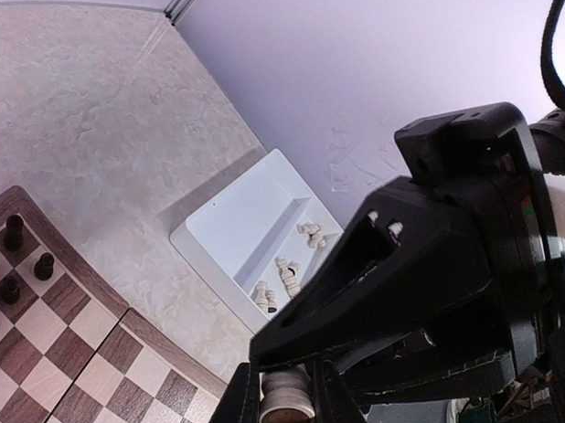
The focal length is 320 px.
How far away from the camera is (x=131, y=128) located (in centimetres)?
36.3

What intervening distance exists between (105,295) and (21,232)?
84mm

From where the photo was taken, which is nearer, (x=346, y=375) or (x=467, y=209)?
(x=467, y=209)

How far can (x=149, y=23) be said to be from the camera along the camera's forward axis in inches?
19.85

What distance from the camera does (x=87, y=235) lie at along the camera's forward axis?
26.2cm

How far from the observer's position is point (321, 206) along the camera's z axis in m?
0.550

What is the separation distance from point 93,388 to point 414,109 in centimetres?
58.9

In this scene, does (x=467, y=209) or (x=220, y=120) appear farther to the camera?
(x=220, y=120)

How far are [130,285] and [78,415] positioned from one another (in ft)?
0.436

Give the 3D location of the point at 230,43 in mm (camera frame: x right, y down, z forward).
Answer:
(-107, -350, 606)

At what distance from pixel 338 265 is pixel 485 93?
1.725ft

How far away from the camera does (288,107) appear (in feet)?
2.013

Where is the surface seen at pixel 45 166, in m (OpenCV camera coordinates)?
(-0.232, -0.044, 0.255)

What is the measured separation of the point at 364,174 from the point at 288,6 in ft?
1.174

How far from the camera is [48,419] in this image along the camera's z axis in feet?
0.471

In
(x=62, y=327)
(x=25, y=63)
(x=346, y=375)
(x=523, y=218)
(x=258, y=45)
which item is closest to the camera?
(x=523, y=218)

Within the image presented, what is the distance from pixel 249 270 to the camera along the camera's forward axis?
39.0cm

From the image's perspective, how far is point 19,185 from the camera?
8.92 inches

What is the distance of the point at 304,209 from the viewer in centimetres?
52.0

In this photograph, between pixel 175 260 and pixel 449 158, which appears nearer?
pixel 449 158

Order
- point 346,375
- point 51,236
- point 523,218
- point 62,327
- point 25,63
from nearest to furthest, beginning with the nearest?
point 523,218 → point 346,375 → point 62,327 → point 51,236 → point 25,63

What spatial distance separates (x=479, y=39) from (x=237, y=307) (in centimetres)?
55.8

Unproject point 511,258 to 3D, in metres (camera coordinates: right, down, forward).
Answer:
(0.058, 0.012, 0.067)
